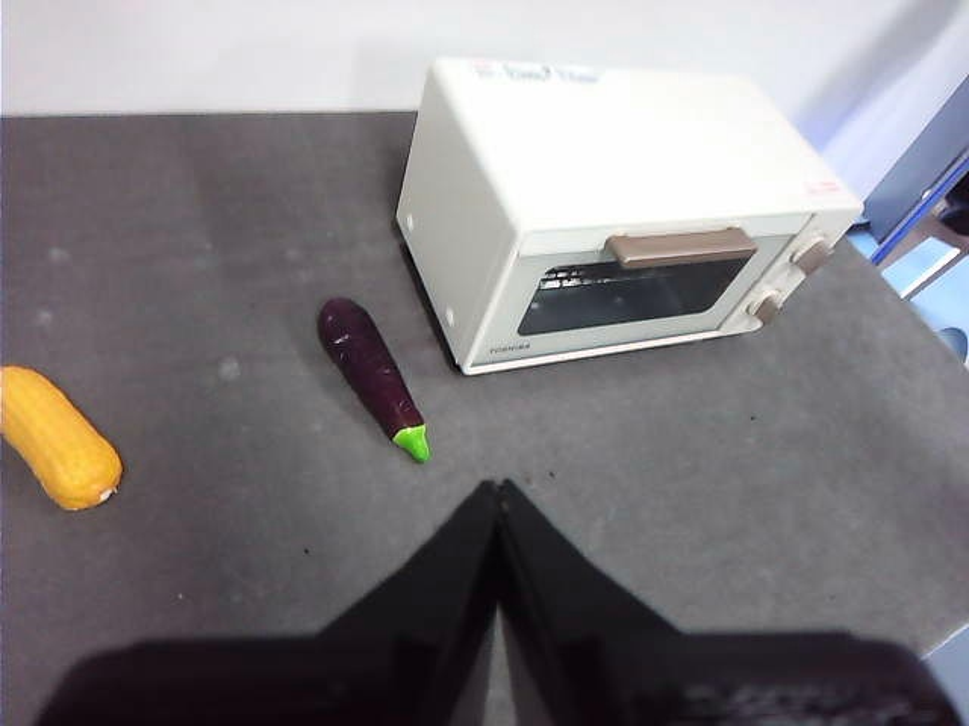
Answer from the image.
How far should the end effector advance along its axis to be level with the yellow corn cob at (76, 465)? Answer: 296 mm
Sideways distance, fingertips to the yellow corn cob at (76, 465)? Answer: left by 275 mm
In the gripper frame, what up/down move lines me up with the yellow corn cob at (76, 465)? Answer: down by 149 mm
